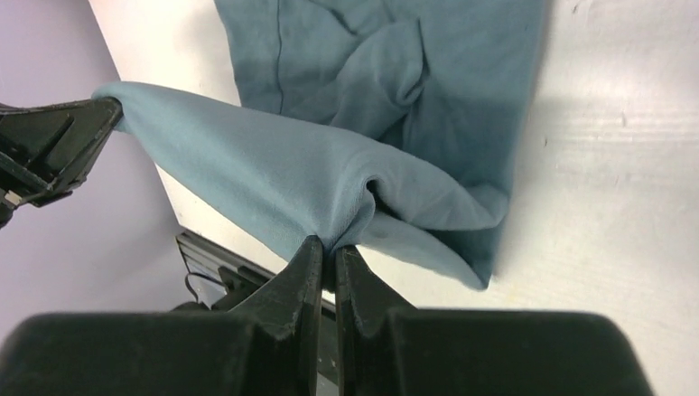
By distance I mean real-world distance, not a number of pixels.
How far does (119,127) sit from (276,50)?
5.61 inches

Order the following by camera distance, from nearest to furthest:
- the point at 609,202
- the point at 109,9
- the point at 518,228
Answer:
the point at 609,202 → the point at 518,228 → the point at 109,9

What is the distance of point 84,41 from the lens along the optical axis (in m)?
0.618

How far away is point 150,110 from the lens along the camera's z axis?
260 mm

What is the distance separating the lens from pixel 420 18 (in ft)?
0.776

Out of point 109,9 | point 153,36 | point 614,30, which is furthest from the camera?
point 109,9

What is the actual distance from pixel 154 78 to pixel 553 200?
0.517 meters

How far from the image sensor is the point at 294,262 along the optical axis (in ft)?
0.366

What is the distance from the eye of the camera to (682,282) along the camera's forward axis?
202 millimetres

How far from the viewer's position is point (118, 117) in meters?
0.298

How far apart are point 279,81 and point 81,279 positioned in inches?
23.89

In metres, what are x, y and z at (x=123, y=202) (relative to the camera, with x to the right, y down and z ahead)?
(-0.423, 0.009, 0.714)

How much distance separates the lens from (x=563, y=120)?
0.208 metres

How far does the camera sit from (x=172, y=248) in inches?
31.59

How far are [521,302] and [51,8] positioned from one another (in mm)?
749

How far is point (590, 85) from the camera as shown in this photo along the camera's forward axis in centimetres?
19.4

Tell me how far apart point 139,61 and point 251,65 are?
11.26 inches

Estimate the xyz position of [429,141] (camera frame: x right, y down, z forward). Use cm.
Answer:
(5.4, -3.8, 26.6)

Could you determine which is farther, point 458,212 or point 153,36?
point 153,36

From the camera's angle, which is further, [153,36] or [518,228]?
[153,36]

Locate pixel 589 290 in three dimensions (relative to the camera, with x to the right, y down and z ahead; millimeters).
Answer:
(143, 55, 237)

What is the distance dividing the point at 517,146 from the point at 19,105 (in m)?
0.706

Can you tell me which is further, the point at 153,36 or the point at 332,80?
the point at 153,36
